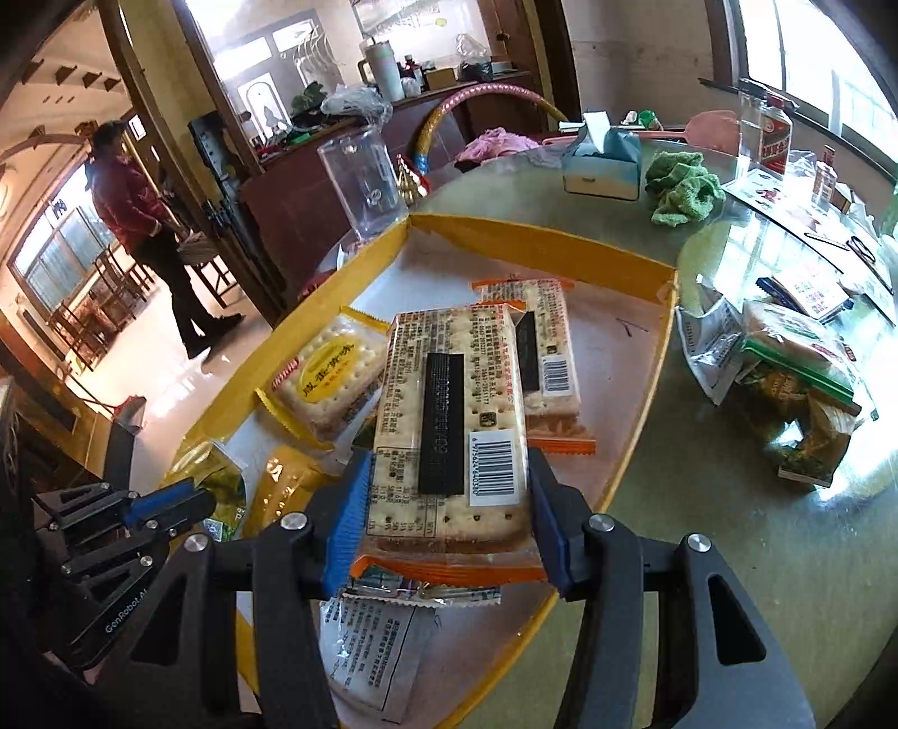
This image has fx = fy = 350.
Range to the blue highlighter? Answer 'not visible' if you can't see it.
not visible
Can you see the tissue box? Write 1 for yes and 0 for no.
1
Is there an orange-edged cracker packet in view? Write 1 for yes and 0 for no.
1
Give me the range from the camera to the shallow yellow-rimmed tray at 562,247. Answer 'not visible' if you can't see it.
around 22.4cm
Give the pixel coordinates of the yellow-labelled cracker packet. Answer 'not visible' if you can't see it.
331,376
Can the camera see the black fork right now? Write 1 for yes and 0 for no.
0
